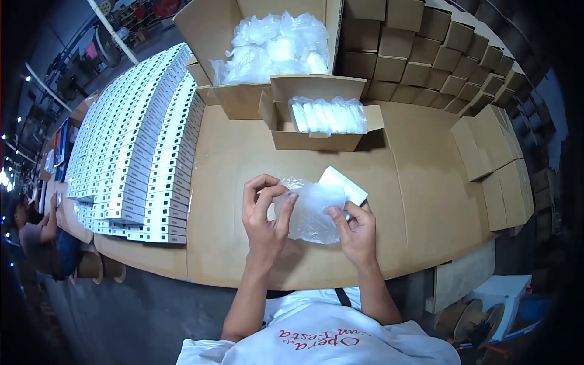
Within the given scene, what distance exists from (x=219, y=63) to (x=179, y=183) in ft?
1.088

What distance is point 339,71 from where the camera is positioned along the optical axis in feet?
1.390

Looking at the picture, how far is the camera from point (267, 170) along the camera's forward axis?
0.495 m

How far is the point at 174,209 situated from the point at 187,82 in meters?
0.427

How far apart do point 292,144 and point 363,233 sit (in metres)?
0.305

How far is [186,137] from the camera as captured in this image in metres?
0.474

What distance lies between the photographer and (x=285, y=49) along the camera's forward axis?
1.307ft

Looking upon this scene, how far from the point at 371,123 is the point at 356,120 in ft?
0.119

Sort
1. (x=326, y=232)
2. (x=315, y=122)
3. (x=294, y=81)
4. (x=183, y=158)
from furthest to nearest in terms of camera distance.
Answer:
(x=183, y=158)
(x=315, y=122)
(x=294, y=81)
(x=326, y=232)

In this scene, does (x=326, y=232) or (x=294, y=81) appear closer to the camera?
(x=326, y=232)

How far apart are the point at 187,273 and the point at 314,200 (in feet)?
1.340

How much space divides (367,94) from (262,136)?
1.163 feet

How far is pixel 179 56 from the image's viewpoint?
46.0cm

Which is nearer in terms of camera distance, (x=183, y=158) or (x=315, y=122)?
(x=315, y=122)

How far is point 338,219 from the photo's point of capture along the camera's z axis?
296mm

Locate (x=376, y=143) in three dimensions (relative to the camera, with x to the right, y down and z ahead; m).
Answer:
(0.262, -0.115, 0.498)

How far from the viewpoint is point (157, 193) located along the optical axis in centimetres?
40.3

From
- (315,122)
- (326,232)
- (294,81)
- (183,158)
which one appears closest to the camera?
(326,232)

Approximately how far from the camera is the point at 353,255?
0.930ft

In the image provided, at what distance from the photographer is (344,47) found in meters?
0.356

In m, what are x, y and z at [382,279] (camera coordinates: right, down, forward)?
(0.176, 0.179, 0.283)

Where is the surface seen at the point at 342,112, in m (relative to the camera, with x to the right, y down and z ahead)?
(0.133, -0.169, 0.417)
